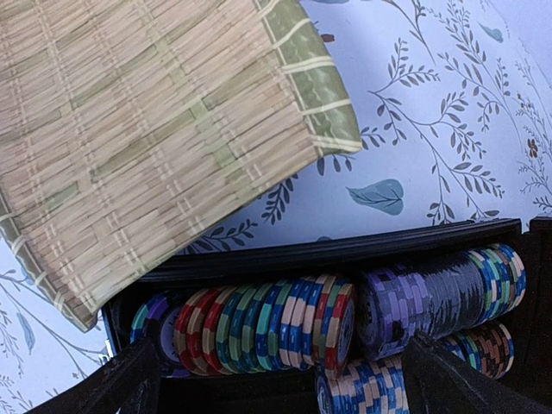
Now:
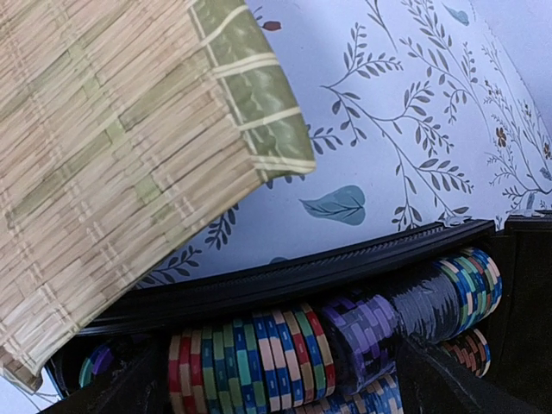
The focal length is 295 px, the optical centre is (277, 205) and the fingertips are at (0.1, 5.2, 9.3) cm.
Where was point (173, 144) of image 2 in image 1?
[248, 122]
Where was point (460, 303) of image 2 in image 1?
[484, 289]
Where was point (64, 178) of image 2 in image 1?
[149, 144]
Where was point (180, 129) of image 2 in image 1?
[254, 111]
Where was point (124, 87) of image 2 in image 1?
[207, 76]
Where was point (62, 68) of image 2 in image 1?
[149, 58]
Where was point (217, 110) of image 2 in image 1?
[285, 98]
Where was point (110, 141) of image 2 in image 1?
[194, 117]
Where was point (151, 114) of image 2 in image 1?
[230, 98]
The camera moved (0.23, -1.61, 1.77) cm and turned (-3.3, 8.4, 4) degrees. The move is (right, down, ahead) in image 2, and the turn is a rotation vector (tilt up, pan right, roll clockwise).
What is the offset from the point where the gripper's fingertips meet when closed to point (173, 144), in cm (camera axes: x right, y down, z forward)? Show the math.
Match in image 1: (248, 122)
Lens distortion: small
With the camera's turn undone = (248, 122) rotated by (3.3, -8.4, -4) degrees = (196, 105)
Parallax in y = 105 - 144 = -39 px
Pixels from centre = 105 - 205 = -100 px
Depth = (focal length * move down - pixels from centre * move ahead) / parallax = (295 * (-1.61) - (-100) * 1.77) / (-39) = (-474.95 - (-177)) / (-39) = -297.95 / (-39) = 7.6 cm
Right of the camera: about -2.9 cm
Down from the camera: about -1.7 cm
Offset = (right, down, depth) - fingertips = (-2.9, -1.7, 7.6) - (0.1, 5.2, 9.3) = (-3.0, -6.9, -1.7) cm
Between the fingers? no
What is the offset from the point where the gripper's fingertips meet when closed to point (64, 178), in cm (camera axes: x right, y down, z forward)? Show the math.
Match in image 1: (149, 144)
Lens distortion: significant, but it mostly cancels in the depth
With the camera's turn undone = (149, 144) rotated by (3.3, -8.4, -4) degrees = (86, 132)
Parallax in y = 132 - 178 = -46 px
Pixels from centre = 132 - 205 = -73 px
Depth = (focal length * move down - pixels from centre * move ahead) / parallax = (295 * (-1.61) - (-73) * 1.77) / (-46) = (-474.95 - (-129.21)) / (-46) = -345.74 / (-46) = 7.5 cm
Right of the camera: about -6.7 cm
Down from the camera: about -0.8 cm
Offset = (right, down, depth) - fingertips = (-6.7, -0.8, 7.5) - (0.1, 5.2, 9.3) = (-6.8, -6.0, -1.8) cm
Between the fingers? no
